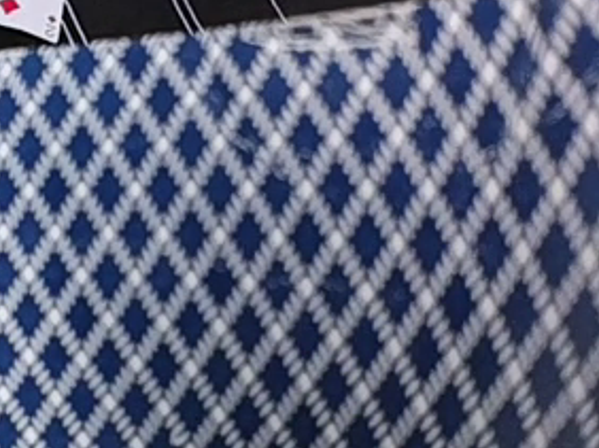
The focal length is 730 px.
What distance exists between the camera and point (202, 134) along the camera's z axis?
4.7cm

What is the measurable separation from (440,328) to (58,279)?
2.6 centimetres

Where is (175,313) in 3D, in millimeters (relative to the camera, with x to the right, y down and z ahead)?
(-8, 6, 48)

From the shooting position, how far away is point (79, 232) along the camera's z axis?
47 mm

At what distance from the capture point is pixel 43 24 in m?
0.352

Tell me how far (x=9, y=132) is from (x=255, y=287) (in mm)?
20

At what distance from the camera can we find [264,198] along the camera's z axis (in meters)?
0.047

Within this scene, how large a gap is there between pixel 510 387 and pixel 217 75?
28mm

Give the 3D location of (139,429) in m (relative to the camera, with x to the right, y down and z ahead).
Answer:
(-0.011, 0.015, 0.049)

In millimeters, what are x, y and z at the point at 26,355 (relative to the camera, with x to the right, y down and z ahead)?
(-19, 9, 48)

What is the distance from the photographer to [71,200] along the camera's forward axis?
4.7 centimetres

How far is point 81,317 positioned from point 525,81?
0.033 m

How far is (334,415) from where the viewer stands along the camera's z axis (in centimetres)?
4.9

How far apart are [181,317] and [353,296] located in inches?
0.46

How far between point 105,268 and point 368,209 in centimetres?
1.8

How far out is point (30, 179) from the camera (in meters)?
0.047

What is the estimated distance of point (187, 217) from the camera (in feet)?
0.156

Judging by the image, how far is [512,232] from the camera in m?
0.044
